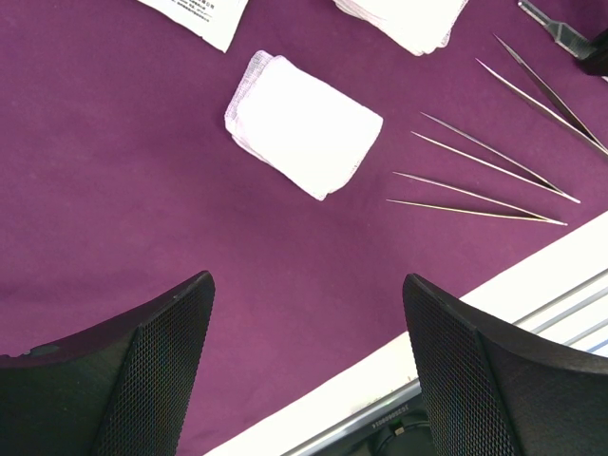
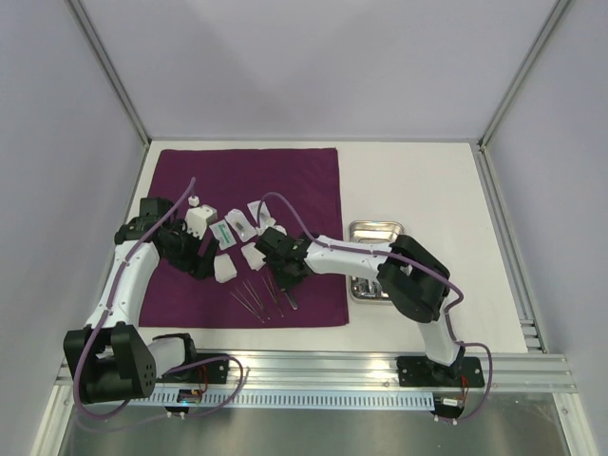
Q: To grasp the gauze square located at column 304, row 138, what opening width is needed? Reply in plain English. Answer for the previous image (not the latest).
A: It measures about 5.3 cm.
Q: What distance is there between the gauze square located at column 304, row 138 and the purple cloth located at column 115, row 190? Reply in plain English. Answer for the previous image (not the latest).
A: 11.5 cm or so.
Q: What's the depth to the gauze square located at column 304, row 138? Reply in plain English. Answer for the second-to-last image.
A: It's 20.7 cm away.
